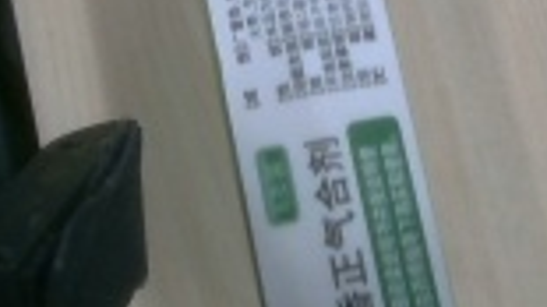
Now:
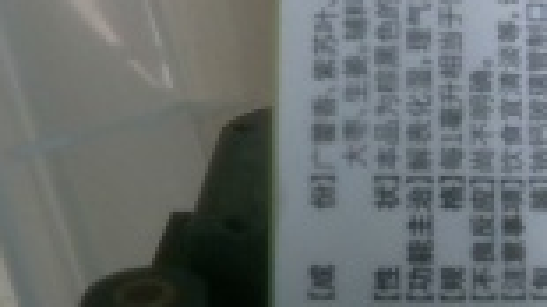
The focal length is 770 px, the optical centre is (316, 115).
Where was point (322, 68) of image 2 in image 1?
moved
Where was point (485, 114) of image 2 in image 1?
moved
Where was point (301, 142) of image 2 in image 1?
moved
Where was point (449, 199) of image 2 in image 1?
moved
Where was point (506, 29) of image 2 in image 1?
moved
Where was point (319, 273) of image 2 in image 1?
moved
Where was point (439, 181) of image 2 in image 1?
moved
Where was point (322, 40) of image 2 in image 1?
moved
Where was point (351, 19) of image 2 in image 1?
moved
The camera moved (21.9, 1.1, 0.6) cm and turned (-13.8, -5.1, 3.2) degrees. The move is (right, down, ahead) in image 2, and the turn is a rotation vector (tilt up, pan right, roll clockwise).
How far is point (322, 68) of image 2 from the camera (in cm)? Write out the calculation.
Same point in image 1: it moved, so can't triangulate
Estimated depth ≈ 7.3 cm
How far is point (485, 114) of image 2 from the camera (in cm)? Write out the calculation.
Same point in image 1: it moved, so can't triangulate
Estimated depth ≈ 7.3 cm
